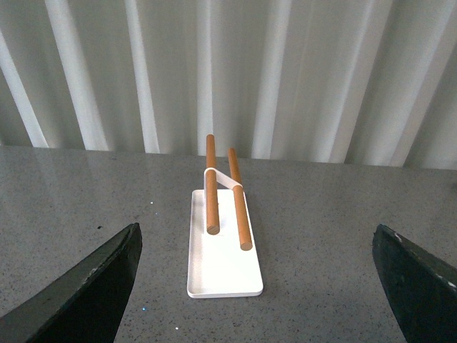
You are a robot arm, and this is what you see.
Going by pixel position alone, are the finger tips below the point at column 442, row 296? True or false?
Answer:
False.
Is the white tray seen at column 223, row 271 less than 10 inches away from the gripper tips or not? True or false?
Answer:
False.
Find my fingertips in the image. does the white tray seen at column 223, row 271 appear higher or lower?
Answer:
Lower.
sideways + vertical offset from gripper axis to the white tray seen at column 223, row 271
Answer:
0.6 inches to the left, then 10.3 inches down.
